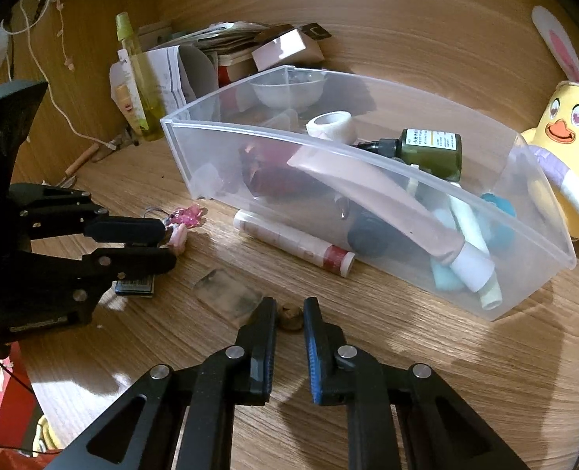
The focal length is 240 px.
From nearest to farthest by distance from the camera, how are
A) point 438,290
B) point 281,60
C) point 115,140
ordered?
point 438,290
point 281,60
point 115,140

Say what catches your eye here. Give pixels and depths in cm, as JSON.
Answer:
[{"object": "red cap", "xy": [295, 242], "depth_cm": 14.5}, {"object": "translucent plastic bin", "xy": [370, 158], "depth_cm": 9.1}, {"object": "white tape roll", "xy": [332, 127], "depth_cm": 18.5}, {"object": "dark green bottle", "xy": [433, 152], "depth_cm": 15.8}]

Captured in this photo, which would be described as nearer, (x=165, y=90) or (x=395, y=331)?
(x=395, y=331)

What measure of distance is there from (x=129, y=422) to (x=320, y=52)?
40.0 centimetres

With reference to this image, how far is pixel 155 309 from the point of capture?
0.133 metres

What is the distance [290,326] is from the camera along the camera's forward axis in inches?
4.81

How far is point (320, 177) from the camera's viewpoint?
11.4 centimetres

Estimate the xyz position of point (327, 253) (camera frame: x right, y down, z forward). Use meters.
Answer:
(0.022, 0.010, 0.136)

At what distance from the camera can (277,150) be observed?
11.5 centimetres

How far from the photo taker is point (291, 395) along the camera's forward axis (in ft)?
0.323

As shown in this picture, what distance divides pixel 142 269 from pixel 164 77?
270mm

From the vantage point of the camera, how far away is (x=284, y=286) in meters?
0.140

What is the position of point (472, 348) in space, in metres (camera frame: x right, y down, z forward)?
(0.107, 0.065, 0.100)

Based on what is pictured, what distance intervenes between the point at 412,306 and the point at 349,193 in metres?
0.075

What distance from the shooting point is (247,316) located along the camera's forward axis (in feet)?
0.388

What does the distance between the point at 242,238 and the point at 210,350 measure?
0.079 meters

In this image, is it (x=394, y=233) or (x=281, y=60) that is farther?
(x=281, y=60)

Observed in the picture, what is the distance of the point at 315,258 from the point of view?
0.140 metres
